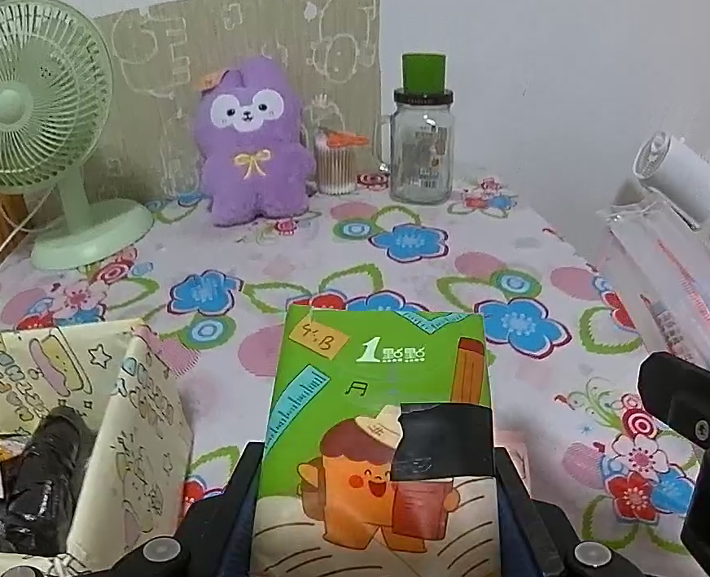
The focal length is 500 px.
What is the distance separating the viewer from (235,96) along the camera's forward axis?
0.583m

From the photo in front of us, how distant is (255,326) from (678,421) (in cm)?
34.7

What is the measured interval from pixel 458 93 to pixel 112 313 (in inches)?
21.95

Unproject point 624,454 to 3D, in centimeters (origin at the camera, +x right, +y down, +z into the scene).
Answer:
(17.3, 10.4, 27.6)

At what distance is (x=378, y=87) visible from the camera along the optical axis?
0.677 meters

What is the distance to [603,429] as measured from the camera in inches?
11.60

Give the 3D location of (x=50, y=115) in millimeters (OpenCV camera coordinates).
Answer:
(-302, -178, 412)

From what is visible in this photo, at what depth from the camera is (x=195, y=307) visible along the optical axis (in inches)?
17.41

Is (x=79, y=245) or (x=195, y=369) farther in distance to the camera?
(x=79, y=245)

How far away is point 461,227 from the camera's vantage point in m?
0.561

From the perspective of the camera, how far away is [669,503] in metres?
0.237

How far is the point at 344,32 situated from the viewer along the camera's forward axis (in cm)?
62.9

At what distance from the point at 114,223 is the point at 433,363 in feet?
1.868

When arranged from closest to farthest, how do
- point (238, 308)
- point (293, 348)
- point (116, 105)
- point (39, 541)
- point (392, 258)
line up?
point (293, 348) < point (39, 541) < point (238, 308) < point (392, 258) < point (116, 105)

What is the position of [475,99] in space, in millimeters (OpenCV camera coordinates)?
(178, -287, 705)

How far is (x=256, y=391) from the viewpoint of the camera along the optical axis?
34.4cm

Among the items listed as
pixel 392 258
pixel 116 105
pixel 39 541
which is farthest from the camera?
pixel 116 105

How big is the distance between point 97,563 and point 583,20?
0.862m

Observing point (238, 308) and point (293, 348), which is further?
point (238, 308)

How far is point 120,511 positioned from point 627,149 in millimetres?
911

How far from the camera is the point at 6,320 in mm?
442

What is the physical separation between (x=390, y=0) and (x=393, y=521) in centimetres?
68.8

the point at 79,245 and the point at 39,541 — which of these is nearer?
the point at 39,541
